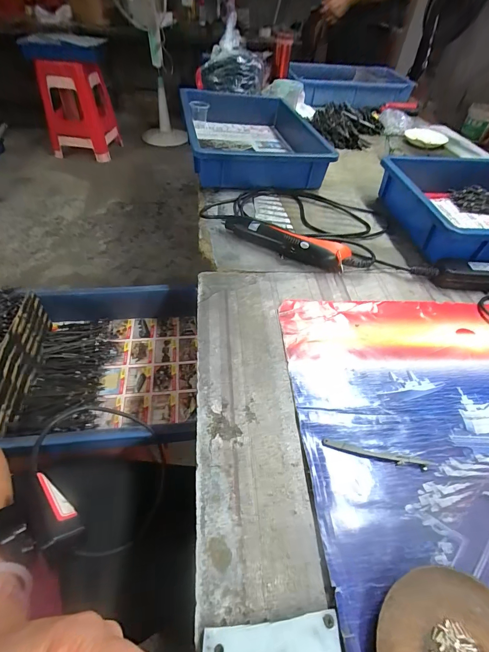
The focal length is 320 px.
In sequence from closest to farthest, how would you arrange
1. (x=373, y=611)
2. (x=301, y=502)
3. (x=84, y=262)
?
(x=373, y=611) < (x=301, y=502) < (x=84, y=262)

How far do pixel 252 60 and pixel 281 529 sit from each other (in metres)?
1.137

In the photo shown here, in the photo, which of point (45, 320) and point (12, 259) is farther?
point (12, 259)

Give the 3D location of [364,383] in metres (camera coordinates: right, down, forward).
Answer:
(0.136, 0.066, 0.369)

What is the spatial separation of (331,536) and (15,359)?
0.504 m

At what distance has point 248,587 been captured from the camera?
0.240 meters

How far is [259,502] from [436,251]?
1.483 ft

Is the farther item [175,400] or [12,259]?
[12,259]

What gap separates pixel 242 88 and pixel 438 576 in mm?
1128

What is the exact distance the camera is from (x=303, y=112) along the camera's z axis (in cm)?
100.9

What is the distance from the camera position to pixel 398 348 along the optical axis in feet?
1.335

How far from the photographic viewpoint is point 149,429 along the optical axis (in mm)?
426

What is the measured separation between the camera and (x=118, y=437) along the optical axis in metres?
0.419

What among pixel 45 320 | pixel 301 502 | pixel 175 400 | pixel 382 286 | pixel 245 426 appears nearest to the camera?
pixel 301 502

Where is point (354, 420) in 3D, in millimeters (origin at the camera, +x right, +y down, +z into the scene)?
(114, 97, 334)

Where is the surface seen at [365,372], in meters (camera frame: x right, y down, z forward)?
(0.141, 0.054, 0.379)

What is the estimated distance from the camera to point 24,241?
165.4 centimetres

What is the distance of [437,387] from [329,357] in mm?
125

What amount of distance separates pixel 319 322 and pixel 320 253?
0.123 m

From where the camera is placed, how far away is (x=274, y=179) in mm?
650

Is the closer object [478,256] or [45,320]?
[478,256]

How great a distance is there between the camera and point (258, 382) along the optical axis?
1.184 feet

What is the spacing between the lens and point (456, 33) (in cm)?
167.1
